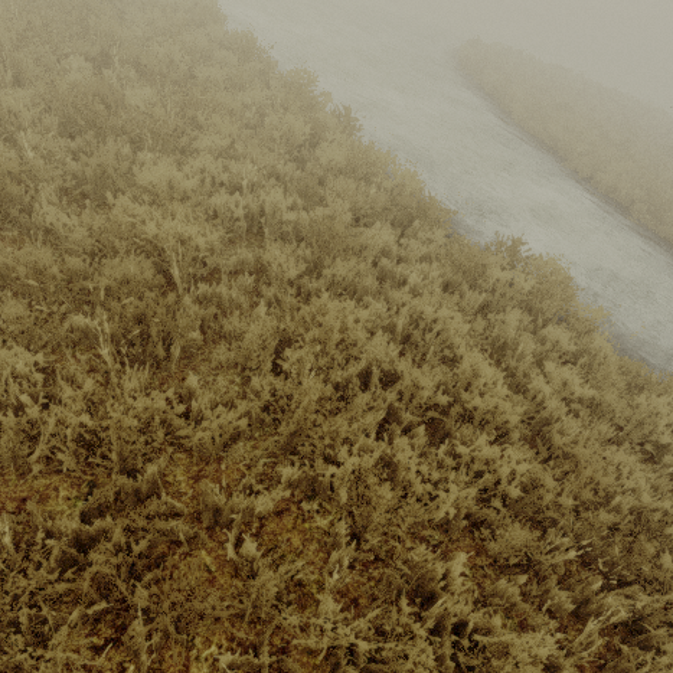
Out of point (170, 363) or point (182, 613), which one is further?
point (170, 363)

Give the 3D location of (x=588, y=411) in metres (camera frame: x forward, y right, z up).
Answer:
(4.56, 2.64, -0.79)

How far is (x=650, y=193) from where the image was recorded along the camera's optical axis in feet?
43.4

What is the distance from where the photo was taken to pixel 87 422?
2.91 metres

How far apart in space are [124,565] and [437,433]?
8.92ft

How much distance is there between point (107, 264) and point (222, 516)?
7.99 ft

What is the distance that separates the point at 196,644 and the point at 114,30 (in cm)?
912

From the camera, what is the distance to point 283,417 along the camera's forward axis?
11.9ft

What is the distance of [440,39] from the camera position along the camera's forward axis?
2409 cm

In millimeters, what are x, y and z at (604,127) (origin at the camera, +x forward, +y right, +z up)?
(18674, 10790, 8251)

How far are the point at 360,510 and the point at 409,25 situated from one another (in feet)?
89.2

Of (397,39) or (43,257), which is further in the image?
(397,39)

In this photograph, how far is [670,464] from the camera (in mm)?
4728

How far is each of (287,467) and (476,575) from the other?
1.69 metres

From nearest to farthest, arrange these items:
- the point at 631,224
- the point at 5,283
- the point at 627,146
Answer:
the point at 5,283
the point at 631,224
the point at 627,146

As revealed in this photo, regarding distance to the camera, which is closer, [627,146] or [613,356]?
[613,356]

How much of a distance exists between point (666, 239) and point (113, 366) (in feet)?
43.2

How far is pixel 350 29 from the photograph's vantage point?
1896cm

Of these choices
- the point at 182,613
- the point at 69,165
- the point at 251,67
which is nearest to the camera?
the point at 182,613

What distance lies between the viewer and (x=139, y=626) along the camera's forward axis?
7.66 ft

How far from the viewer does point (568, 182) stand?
1271 centimetres

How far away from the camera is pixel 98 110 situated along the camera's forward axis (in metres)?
5.86

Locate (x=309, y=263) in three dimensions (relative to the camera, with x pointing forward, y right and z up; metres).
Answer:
(5.52, -0.30, 0.82)
